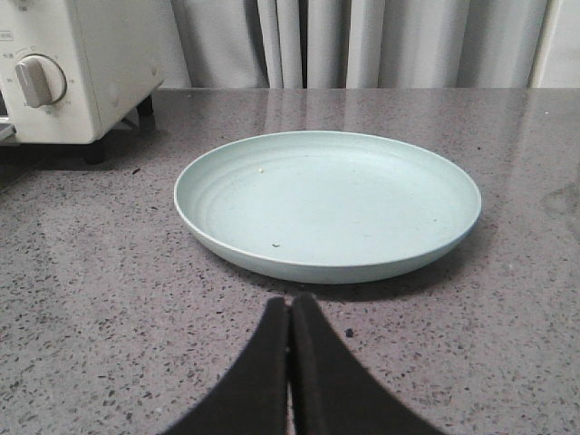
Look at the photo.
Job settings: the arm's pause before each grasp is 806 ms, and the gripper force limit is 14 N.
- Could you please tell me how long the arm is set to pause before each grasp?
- The arm is set to pause for 806 ms before each grasp.
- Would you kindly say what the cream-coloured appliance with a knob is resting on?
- It is resting on the speckled countertop.
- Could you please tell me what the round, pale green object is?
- It is a shallow plate.
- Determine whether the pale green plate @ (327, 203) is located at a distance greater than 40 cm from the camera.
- no
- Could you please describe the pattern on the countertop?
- Fine multicoloured speckles
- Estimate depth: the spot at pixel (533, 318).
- Somewhere near 22.3 cm.
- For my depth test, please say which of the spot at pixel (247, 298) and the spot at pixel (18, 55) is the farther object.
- It would be the spot at pixel (18, 55).
